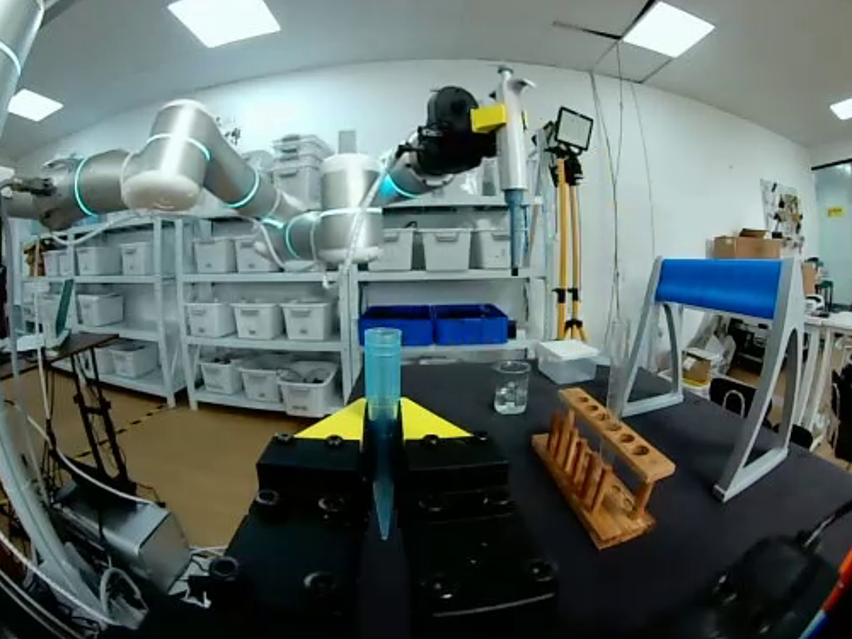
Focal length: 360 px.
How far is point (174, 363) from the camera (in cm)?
233.0
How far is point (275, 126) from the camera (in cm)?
261.7
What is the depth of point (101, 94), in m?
2.26
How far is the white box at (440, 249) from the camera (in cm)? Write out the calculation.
Actual span ~ 24.4 cm
Endpoints: (425, 249), (469, 249)
Span in pixels = 469 - 425 = 44 px
Distance = focal length * actual span / span in pixels = 360 * 24.4 / 44 = 199.6 cm
